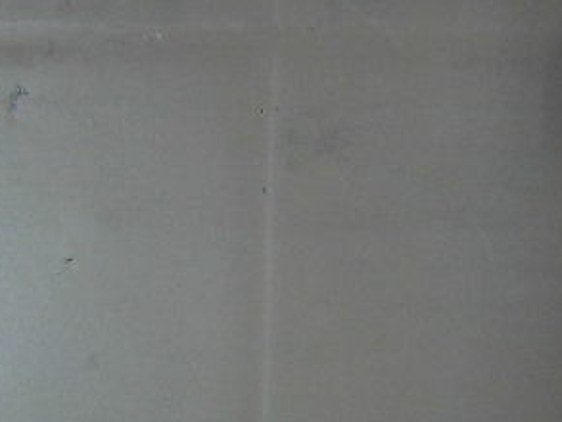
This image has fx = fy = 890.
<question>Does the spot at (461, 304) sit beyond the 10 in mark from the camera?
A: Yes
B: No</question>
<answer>A: Yes</answer>
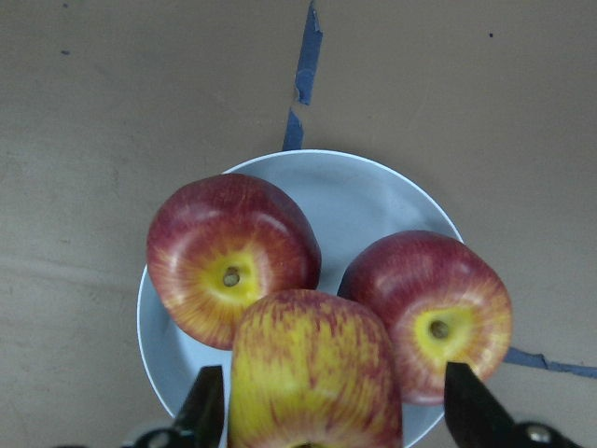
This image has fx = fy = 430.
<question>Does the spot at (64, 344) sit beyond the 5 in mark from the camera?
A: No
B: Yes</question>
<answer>B: Yes</answer>
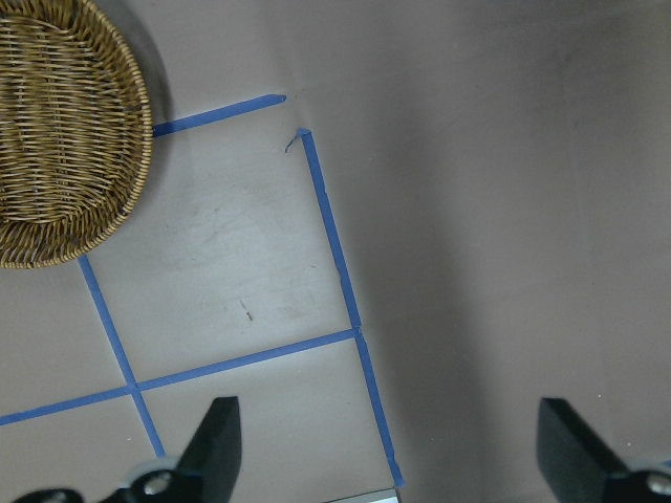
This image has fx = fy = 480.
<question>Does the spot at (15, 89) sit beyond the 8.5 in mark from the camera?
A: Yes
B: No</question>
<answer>A: Yes</answer>
